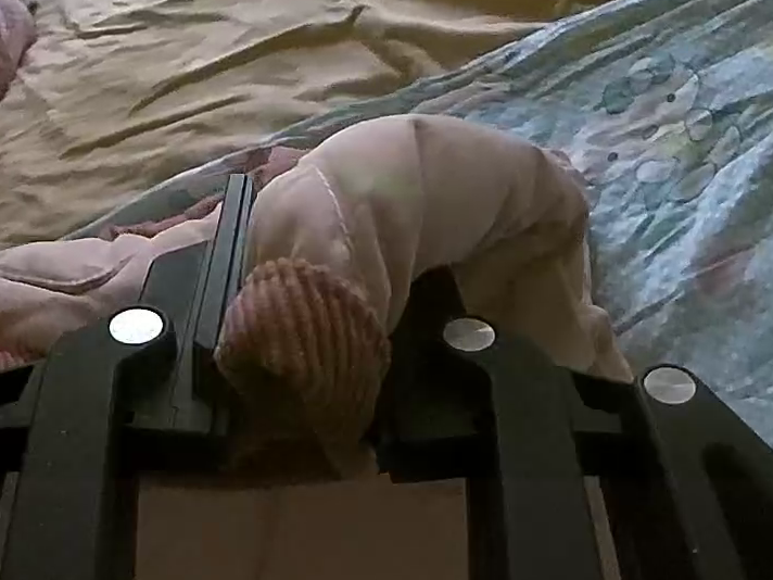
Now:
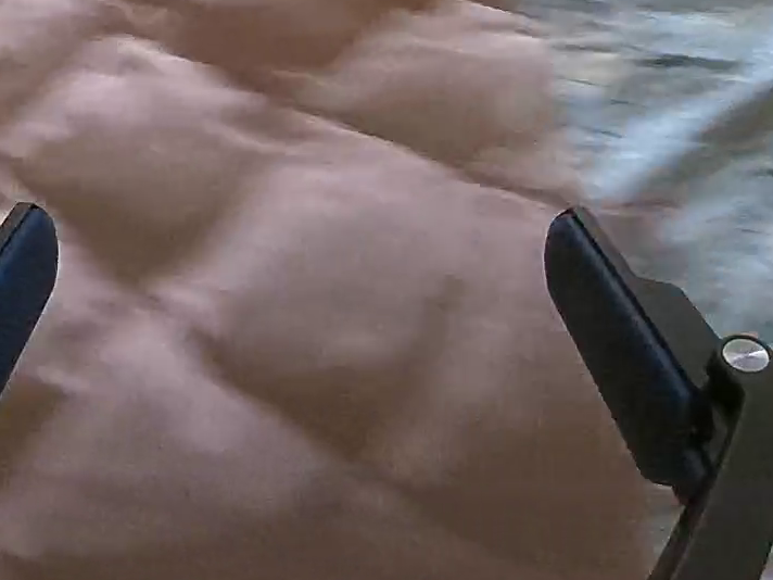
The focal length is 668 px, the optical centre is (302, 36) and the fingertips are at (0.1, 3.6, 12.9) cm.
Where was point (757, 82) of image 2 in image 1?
out of view
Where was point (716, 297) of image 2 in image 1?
out of view
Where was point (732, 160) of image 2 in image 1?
out of view
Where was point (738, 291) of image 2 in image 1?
out of view
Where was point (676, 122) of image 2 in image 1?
[745, 167]
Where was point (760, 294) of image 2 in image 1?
out of view
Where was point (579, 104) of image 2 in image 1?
[661, 183]
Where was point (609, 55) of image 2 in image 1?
[679, 125]
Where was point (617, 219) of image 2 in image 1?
[705, 276]
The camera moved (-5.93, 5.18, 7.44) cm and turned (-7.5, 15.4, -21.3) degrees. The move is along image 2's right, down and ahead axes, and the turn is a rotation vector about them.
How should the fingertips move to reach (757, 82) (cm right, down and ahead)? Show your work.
Same point in image 1: out of view, so can't triangulate
Depth ~ 27.3 cm
Right of the camera ~ 22.5 cm
Down from the camera ~ 2.2 cm
Offset = (right, down, depth) - fingertips = (22.5, 2.2, 27.3) - (0.1, 3.6, 12.9) = (22.4, -1.4, 14.4) cm
Would closing now pinch that exact spot? no
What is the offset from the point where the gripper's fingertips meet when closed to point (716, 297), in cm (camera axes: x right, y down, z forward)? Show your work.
Same point in image 1: out of view, so can't triangulate
Depth ~ 20.4 cm
Right of the camera ~ 15.8 cm
Down from the camera ~ 9.9 cm
Offset = (right, down, depth) - fingertips = (15.8, 9.9, 20.4) - (0.1, 3.6, 12.9) = (15.7, 6.3, 7.5) cm
Would closing now pinch that exact spot? no
